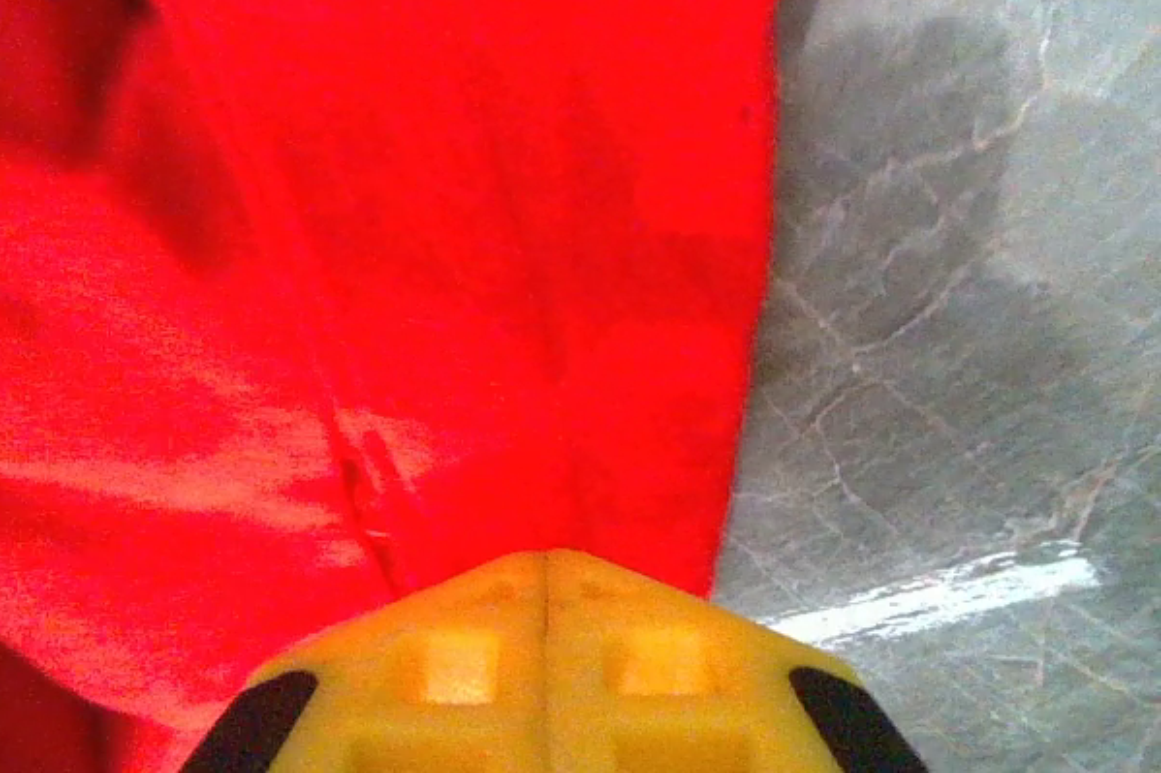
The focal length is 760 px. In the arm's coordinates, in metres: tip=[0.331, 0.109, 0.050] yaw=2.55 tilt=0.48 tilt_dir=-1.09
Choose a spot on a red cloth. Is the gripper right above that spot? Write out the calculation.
Red cloth: at (344, 210)
Going straight down, the gripper lands at: (598, 526)
Error right in the picture ≈ -0.030 m
Error up in the picture ≈ 0.045 m
Picture right, in the arm's axes = (cos(yaw), sin(yaw)) = (cos(2.55), sin(2.55)) = (-0.830, 0.558)
Picture up, in the arm's axes = (-sin(yaw), cos(yaw)) = (-0.558, -0.830)
Move = error right × picture right + error up × picture up = -0.030 × (-0.830, 0.558) + 0.045 × (-0.558, -0.830) = (0.000, -0.054) m
New position = tip + move = (0.331, 0.109) + (0.000, -0.054) = (0.331, 0.055) m
Distance to move = √(0.000² + (-0.054)²) = 0.054 m
Lined up (within 0.02 m)? 0.054 ≥ 0.02, so no
